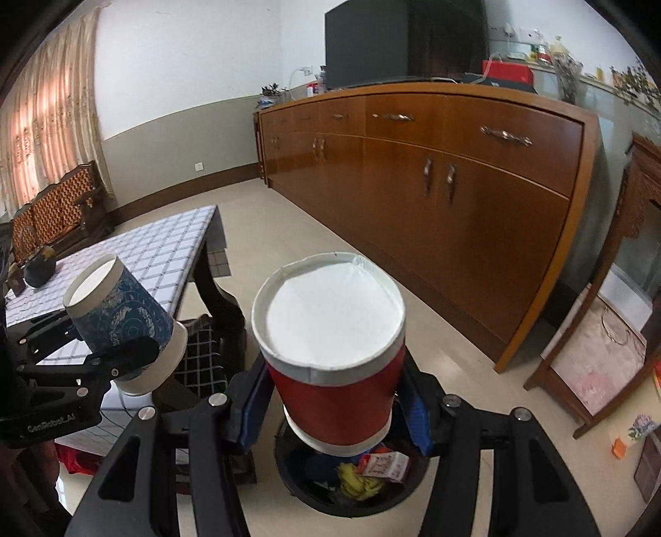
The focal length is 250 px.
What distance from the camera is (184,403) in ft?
0.90

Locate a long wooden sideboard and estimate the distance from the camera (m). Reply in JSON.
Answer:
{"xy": [455, 182], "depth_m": 0.608}

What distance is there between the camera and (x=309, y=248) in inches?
50.59

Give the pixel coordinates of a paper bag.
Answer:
(591, 364)

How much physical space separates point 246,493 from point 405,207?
97.9cm

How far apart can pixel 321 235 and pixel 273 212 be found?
539mm

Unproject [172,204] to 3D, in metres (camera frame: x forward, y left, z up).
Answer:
(2.218, 1.716, 0.861)

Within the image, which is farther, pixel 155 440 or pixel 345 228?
pixel 345 228

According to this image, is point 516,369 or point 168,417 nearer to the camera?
point 168,417

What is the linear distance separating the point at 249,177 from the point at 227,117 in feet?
2.48

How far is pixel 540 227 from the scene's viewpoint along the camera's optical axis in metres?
0.43

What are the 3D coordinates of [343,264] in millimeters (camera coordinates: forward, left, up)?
(99, -4, 8)

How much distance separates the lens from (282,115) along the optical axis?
1.43m

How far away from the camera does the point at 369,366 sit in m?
0.07

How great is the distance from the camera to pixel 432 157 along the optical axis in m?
0.64

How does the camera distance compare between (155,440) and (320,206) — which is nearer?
(155,440)

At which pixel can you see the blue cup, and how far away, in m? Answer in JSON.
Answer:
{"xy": [120, 318], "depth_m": 0.121}

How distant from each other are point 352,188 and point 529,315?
864mm

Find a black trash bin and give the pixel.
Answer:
(314, 492)

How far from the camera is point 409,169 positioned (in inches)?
29.25

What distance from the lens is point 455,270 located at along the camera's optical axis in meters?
0.72

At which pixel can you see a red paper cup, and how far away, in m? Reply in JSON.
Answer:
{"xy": [331, 343], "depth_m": 0.075}
